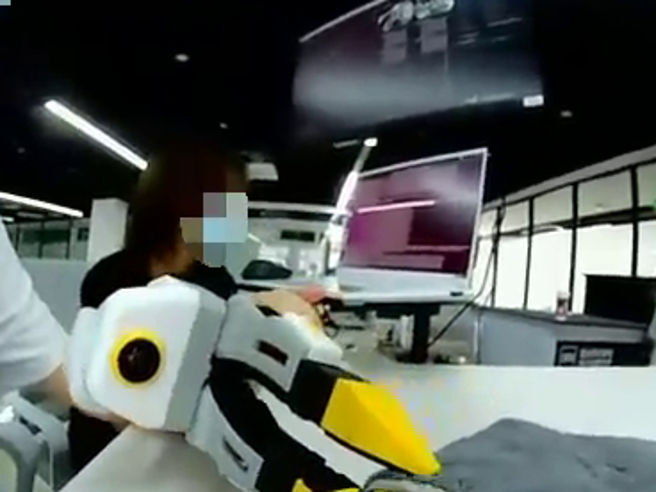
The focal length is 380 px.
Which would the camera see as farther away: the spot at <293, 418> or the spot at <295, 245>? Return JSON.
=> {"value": "spot at <295, 245>"}
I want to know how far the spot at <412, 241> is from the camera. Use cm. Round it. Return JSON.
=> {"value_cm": 69}
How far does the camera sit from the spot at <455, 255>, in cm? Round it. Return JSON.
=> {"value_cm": 60}
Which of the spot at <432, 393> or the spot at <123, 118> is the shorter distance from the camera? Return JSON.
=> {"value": "spot at <432, 393>"}
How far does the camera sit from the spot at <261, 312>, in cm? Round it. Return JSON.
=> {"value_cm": 19}
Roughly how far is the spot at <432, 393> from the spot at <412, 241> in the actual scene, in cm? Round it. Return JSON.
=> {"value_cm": 30}
